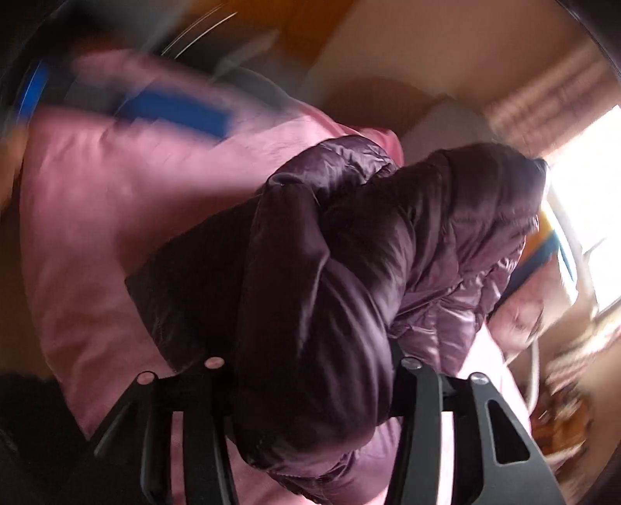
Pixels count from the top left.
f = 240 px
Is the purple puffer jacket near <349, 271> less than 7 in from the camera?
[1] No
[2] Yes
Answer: 2
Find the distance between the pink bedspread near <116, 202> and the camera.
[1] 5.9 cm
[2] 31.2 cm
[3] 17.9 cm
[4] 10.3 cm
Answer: 3
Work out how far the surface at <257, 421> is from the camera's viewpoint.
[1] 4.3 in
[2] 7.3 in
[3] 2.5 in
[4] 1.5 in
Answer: 3
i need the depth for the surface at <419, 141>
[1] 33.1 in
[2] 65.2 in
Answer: 1
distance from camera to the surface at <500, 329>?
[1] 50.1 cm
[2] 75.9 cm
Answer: 2
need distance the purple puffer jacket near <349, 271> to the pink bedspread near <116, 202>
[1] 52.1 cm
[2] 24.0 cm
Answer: 2
